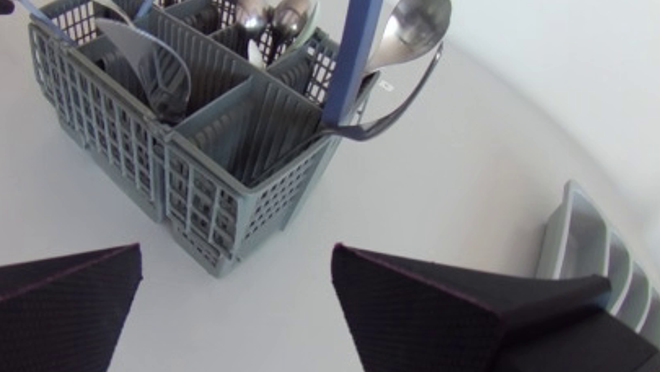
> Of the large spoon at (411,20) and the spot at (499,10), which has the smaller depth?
The large spoon at (411,20)
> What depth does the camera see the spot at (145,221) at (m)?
0.252 m
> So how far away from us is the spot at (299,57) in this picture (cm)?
25.5 cm
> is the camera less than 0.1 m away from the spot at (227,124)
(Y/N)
N
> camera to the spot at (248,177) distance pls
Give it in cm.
25.5 cm
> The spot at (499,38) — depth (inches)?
23.4 in
